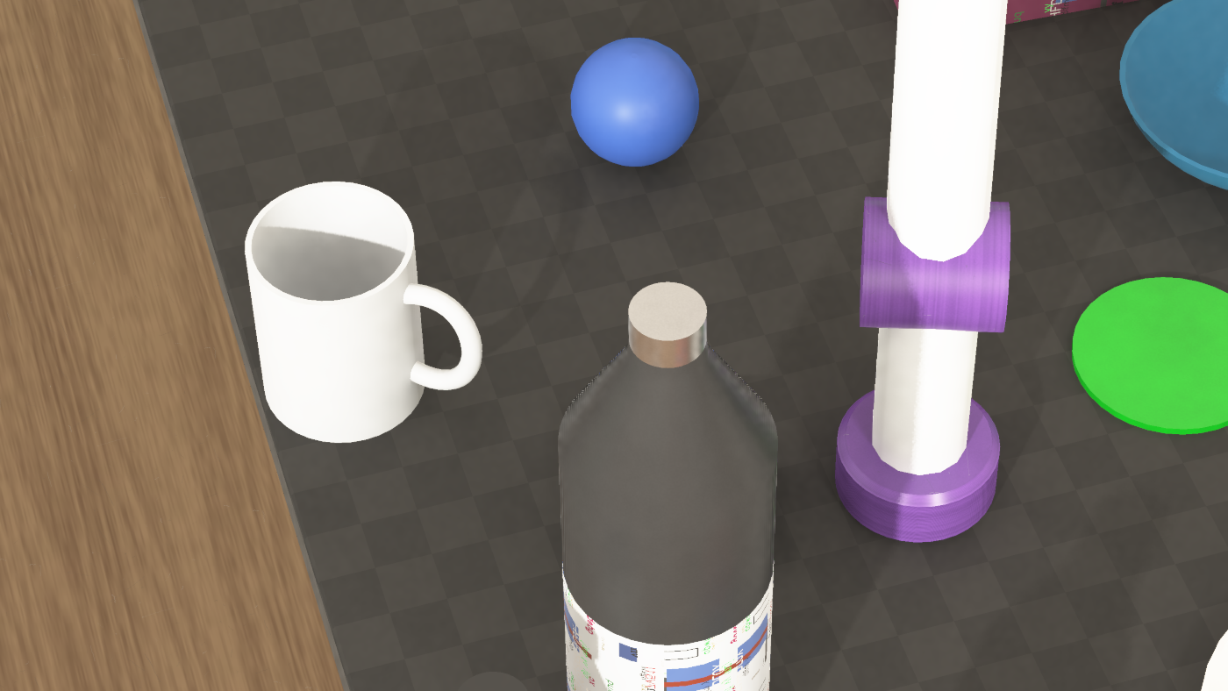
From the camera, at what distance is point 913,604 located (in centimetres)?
159.1

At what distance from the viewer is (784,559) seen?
1609 mm

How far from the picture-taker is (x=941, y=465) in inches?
62.77

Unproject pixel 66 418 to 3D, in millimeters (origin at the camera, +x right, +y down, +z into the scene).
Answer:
(-462, 62, 2866)

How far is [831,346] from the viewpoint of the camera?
5.565 feet

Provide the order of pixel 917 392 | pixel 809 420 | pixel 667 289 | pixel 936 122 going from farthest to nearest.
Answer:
pixel 809 420, pixel 917 392, pixel 936 122, pixel 667 289

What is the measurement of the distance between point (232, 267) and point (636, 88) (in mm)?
225

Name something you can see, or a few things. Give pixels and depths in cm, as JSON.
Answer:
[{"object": "mug", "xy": [354, 340], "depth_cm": 160.5}, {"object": "ball", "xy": [634, 102], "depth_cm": 173.0}]

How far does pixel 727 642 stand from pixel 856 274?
0.374 meters

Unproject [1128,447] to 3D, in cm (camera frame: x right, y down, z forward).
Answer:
(25.0, 5.0, 165.1)

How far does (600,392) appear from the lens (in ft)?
4.368

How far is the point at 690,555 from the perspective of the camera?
4.405ft

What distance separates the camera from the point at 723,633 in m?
1.391

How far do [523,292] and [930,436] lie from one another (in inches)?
9.91

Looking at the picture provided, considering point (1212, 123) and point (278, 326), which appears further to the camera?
point (1212, 123)

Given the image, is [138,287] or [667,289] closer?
[667,289]

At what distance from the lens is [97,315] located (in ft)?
9.652

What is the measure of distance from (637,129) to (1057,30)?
260 millimetres
